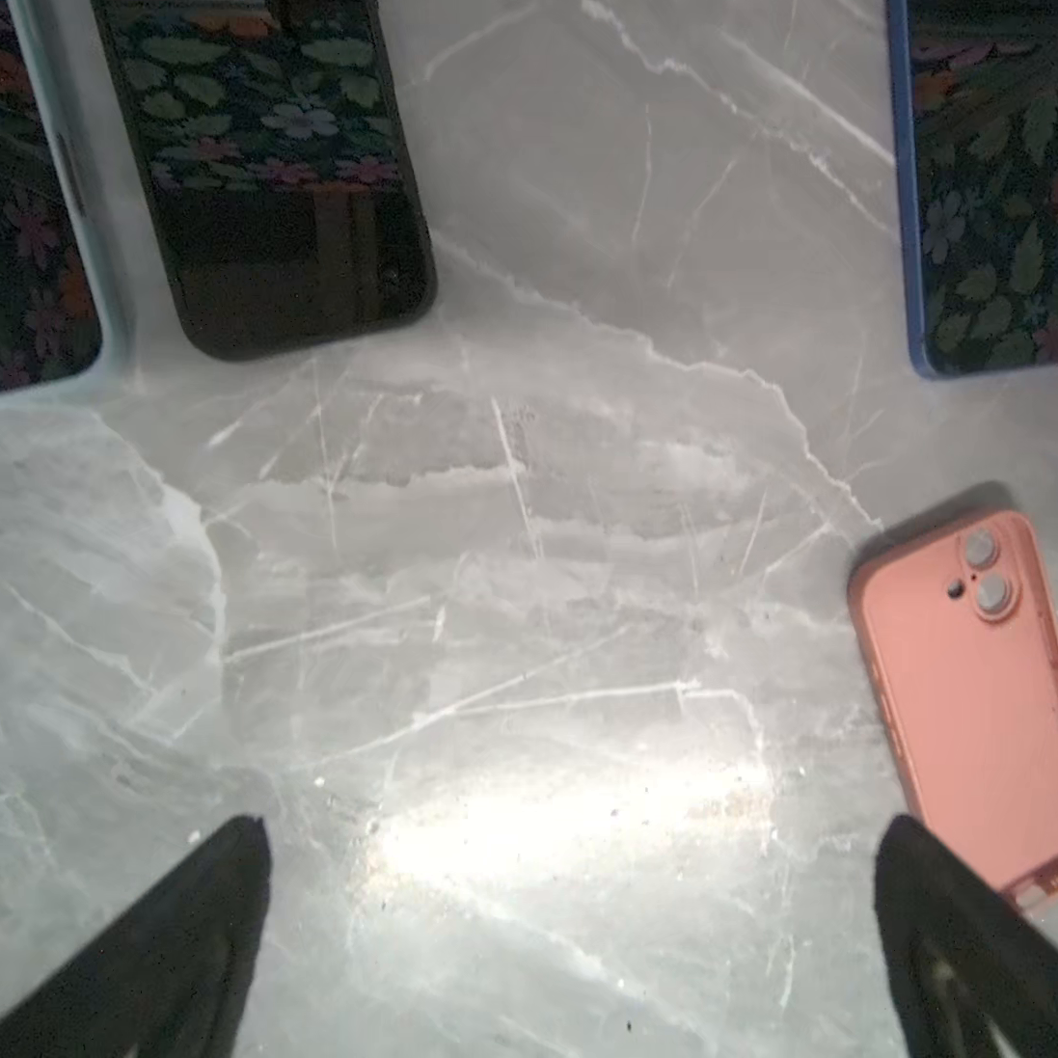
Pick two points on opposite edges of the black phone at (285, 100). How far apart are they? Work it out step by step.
Real span ≈ 7.3 cm
Endpoints: (129, 137), (392, 76)
Span in the image = sqrt((392 - 129)^2 + (137 - 76)^2) = 270 px
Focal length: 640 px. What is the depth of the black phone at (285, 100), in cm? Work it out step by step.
Depth = focal length * real span / span in the image = 640 * 7.3 / 270 = 17.3 cm
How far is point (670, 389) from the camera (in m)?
0.222
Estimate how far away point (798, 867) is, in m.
0.244
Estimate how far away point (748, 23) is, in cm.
21.9
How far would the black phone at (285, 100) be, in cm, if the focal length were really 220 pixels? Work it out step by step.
Depth = focal length * real span / span in the image = 220 * 7.3 / 270 = 5.9 cm
